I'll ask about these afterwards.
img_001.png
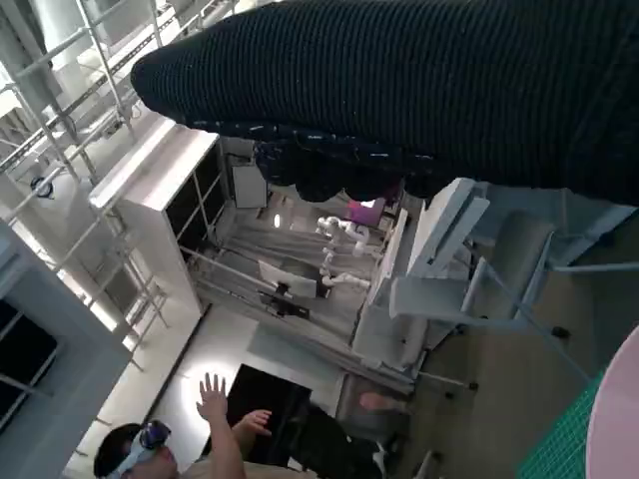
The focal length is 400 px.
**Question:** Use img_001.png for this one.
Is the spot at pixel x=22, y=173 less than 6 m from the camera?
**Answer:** yep

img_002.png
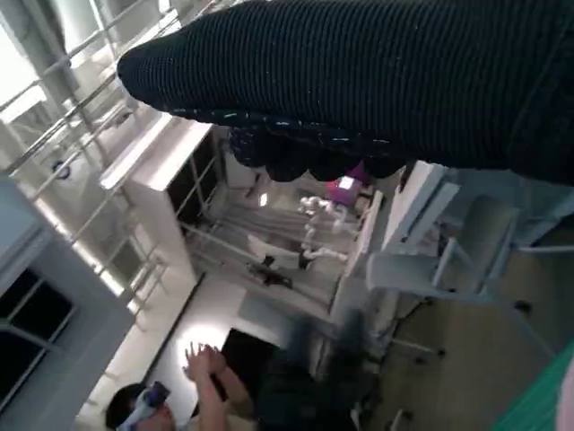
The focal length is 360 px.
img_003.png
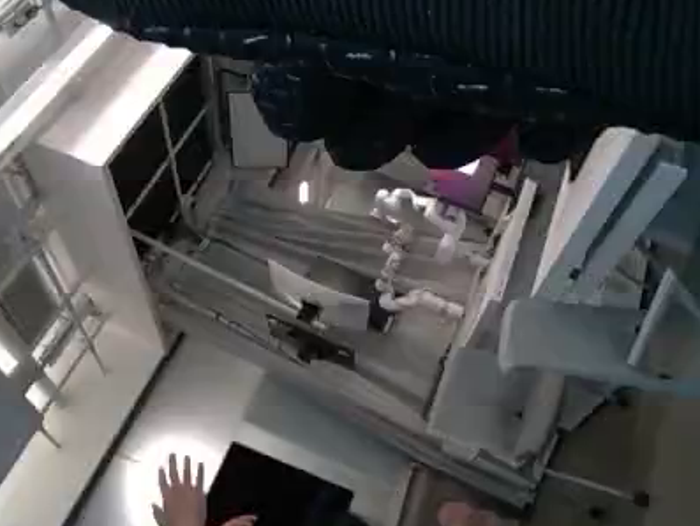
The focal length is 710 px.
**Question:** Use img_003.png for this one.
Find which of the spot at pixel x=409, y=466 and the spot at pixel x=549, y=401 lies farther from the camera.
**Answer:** the spot at pixel x=409, y=466

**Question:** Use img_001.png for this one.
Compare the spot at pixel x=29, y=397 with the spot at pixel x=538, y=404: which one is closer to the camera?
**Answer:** the spot at pixel x=538, y=404

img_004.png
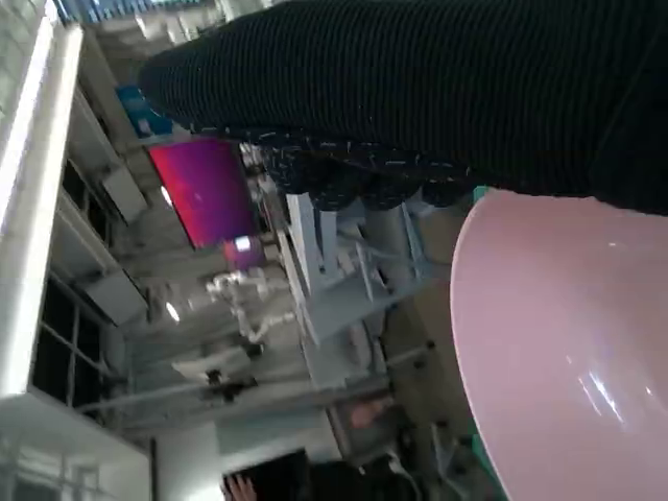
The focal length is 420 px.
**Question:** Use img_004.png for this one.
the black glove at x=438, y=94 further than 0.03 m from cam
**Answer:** yep

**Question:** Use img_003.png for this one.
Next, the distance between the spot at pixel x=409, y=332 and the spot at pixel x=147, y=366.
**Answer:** 1.66 m

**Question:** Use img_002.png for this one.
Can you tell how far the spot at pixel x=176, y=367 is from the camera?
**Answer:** 4.03 m

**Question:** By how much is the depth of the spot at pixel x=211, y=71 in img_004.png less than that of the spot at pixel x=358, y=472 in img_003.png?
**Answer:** 4.21 m

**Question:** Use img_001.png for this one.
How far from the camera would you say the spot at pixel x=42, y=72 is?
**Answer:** 2.22 m

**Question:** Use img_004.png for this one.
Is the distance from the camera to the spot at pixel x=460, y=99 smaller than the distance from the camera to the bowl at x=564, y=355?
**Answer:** yep

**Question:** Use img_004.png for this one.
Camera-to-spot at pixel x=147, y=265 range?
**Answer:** 4.52 m

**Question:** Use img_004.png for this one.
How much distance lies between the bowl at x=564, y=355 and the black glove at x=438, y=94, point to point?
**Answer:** 0.19 m

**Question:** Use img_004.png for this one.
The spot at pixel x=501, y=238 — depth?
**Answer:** 0.20 m

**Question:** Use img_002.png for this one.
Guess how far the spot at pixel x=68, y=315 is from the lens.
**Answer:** 3.06 m

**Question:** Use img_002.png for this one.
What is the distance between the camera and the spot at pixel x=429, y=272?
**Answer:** 1.54 m

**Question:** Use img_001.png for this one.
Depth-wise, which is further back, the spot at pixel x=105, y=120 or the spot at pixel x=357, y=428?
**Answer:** the spot at pixel x=357, y=428

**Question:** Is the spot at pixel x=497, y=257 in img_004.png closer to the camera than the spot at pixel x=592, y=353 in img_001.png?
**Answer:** yep

